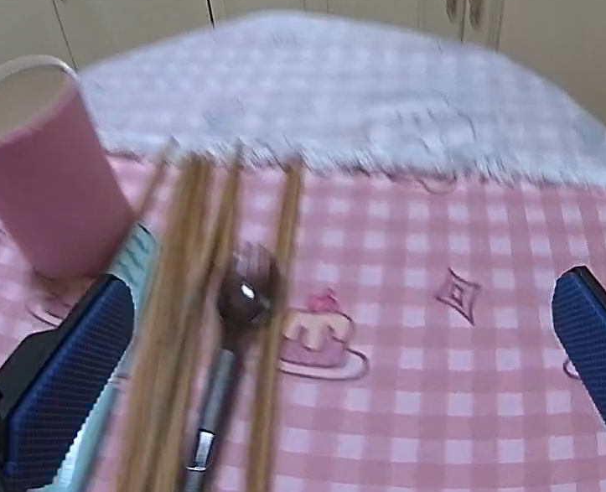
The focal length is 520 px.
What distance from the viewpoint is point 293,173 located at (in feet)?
1.111

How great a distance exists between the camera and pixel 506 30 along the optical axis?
73.8 centimetres

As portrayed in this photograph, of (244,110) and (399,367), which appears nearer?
(399,367)

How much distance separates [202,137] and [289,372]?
0.635ft

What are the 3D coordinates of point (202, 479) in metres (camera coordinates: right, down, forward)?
(-0.047, 0.110, 0.220)

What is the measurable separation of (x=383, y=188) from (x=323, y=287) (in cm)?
8.1

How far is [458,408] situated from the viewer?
231 mm

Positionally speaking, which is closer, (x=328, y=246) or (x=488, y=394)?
(x=488, y=394)

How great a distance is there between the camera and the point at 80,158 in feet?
0.859

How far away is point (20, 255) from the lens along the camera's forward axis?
12.44 inches

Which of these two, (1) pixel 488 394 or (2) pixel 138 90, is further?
(2) pixel 138 90

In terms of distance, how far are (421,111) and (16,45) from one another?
3.494 ft

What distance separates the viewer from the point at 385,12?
0.906m

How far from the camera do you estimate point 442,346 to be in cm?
25.3

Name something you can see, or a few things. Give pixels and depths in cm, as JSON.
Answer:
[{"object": "dark spoon", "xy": [223, 366], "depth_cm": 25.5}]

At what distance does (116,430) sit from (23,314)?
3.97 inches

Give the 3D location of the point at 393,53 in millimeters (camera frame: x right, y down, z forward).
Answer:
(77, -162, 413)

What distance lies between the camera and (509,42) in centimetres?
75.1
